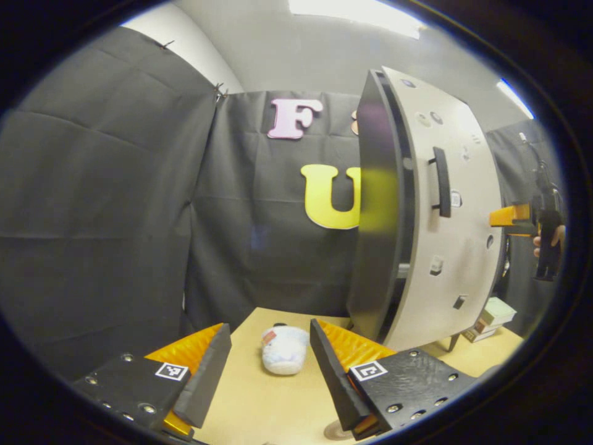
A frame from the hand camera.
how far behind point (410, 109), depth-wise, is point (182, 122) in cm? Return JSON. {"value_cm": 39.4}
how far behind point (407, 226), depth-wise, is point (269, 303) in cm? Return JSON. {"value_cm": 48.7}
Guess how far point (236, 237) is from the lens. Measure in cm. Return JSON. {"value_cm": 85.3}
Estimate the camera's range to point (349, 213). Measure in cm. Return JSON. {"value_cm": 82.5}
What distance separates point (340, 207) from point (407, 226) in cm? Return JSON. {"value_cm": 50.9}
What's the distance from my viewpoint to point (340, 207) in cm? Return JSON. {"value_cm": 84.9}
Kindly provide the distance between point (410, 109) and point (349, 213). Measure in cm. Return JSON. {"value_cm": 55.1}
